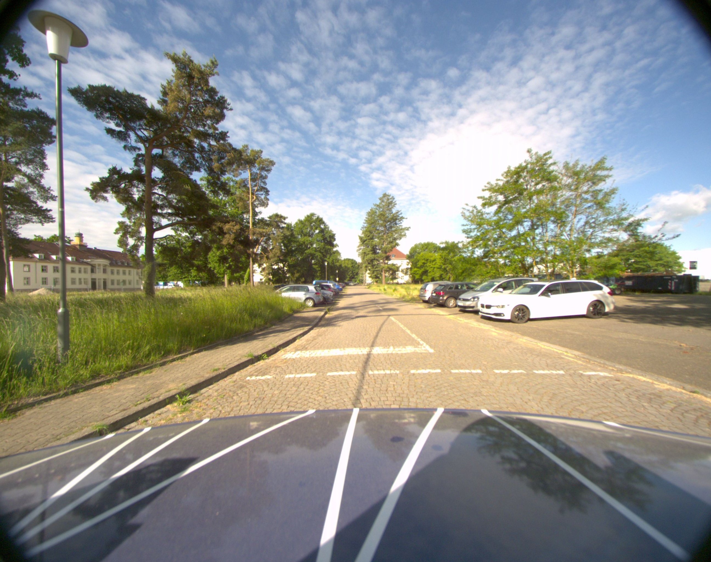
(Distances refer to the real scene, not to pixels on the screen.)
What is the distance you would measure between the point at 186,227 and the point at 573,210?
30.3 meters

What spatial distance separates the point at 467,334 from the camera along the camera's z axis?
25.9 feet

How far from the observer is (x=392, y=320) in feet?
35.7

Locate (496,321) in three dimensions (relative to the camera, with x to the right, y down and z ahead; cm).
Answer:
(500, 136, 893)

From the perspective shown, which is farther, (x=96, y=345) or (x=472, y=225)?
(x=472, y=225)

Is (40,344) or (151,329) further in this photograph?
(151,329)

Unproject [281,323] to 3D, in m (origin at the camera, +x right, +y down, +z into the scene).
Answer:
(-2.92, 1.53, 9.71)

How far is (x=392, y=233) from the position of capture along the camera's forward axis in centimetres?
7932

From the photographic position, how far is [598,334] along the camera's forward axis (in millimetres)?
7321

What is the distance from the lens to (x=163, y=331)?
18.4 ft

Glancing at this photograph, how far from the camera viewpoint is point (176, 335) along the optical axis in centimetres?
583

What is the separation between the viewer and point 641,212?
18.1 meters

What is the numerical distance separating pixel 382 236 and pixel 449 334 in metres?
74.0

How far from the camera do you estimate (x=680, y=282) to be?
20912 millimetres

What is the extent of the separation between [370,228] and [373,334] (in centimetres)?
7190

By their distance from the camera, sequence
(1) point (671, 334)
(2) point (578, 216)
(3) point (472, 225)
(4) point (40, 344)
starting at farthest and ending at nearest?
(2) point (578, 216)
(3) point (472, 225)
(1) point (671, 334)
(4) point (40, 344)

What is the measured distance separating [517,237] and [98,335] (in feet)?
66.5

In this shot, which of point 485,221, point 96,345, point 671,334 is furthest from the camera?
point 485,221

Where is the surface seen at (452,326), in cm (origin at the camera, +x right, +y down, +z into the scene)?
(358, 161, 934)

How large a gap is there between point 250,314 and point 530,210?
17774mm

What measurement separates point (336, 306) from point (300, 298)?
10.0 ft

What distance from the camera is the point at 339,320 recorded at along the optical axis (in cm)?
1118

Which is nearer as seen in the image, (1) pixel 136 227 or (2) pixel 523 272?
(2) pixel 523 272
